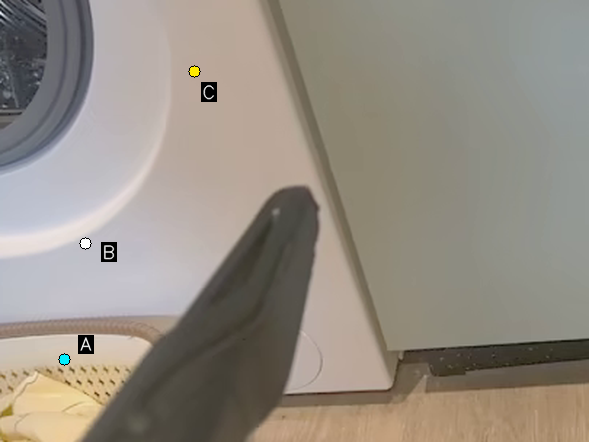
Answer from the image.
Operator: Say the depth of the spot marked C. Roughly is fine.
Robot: About 519 mm.
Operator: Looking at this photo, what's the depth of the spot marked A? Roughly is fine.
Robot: About 752 mm.
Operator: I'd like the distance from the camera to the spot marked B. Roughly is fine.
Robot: About 664 mm.
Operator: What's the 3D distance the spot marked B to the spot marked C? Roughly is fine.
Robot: About 215 mm.
